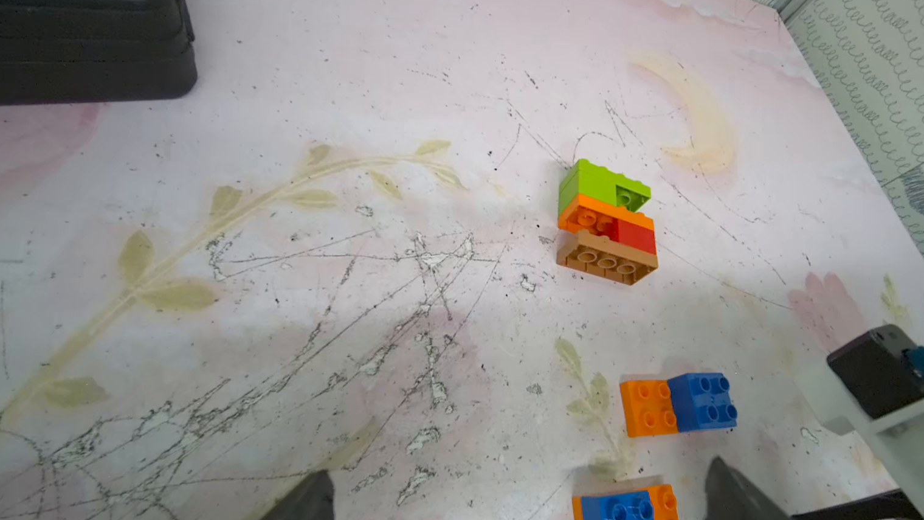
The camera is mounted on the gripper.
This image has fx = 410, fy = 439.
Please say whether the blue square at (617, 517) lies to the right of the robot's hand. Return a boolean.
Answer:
True
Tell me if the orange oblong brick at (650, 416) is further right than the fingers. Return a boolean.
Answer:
True
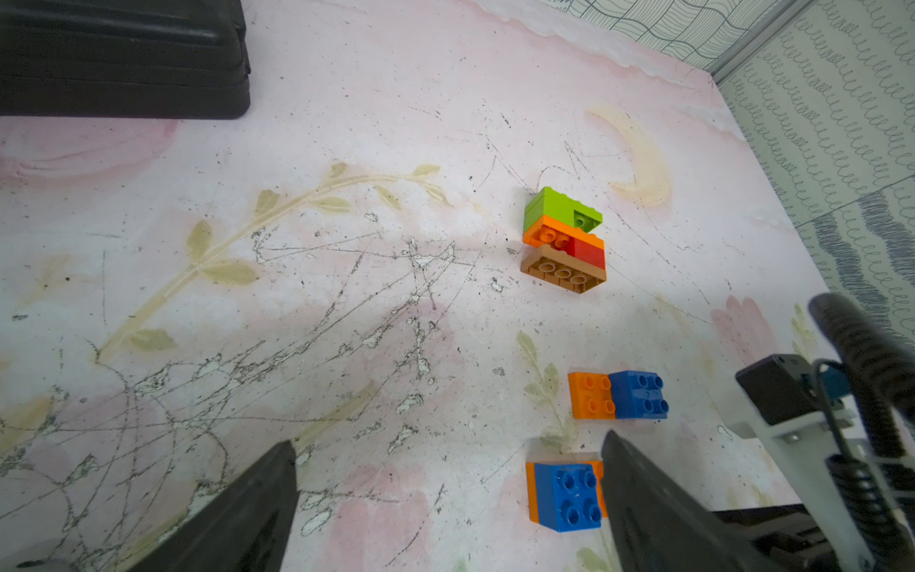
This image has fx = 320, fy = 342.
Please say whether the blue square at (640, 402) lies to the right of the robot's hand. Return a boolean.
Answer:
True
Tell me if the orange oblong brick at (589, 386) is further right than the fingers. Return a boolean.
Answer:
True
